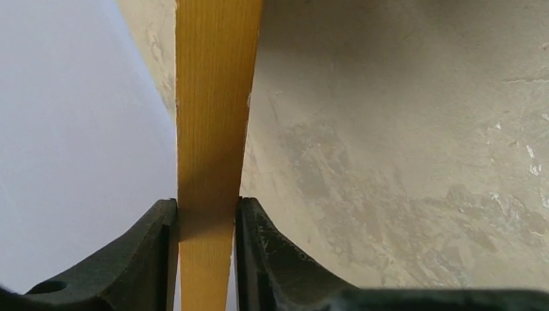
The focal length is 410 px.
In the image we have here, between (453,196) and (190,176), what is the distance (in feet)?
0.700

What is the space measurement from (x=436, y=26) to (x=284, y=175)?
216 millimetres

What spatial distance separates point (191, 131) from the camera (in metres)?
0.117

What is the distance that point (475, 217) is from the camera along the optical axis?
27.7 cm

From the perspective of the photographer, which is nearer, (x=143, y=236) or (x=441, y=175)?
(x=143, y=236)

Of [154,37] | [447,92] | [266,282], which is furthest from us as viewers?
[154,37]

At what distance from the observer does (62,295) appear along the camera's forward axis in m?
0.063

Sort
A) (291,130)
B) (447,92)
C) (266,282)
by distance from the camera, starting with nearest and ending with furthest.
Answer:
(266,282)
(447,92)
(291,130)

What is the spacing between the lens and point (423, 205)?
0.998 feet

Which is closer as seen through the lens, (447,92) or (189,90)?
(189,90)

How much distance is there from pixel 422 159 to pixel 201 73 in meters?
0.220

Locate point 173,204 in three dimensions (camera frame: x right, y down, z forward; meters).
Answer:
(-0.034, 0.017, 0.134)

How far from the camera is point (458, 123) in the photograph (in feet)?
0.854

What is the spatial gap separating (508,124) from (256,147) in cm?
24.9

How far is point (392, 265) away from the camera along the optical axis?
1.155ft

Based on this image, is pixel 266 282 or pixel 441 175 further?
pixel 441 175

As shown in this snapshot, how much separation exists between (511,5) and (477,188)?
110 mm

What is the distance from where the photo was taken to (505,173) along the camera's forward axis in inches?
9.90

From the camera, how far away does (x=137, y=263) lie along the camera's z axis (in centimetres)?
8.5

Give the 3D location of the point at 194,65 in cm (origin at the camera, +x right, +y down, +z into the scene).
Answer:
(-2.1, -2.4, 10.5)

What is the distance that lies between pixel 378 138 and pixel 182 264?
0.202 metres

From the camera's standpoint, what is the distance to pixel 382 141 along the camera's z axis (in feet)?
1.012

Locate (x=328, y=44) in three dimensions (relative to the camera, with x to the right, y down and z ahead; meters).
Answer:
(0.040, -0.084, 0.310)
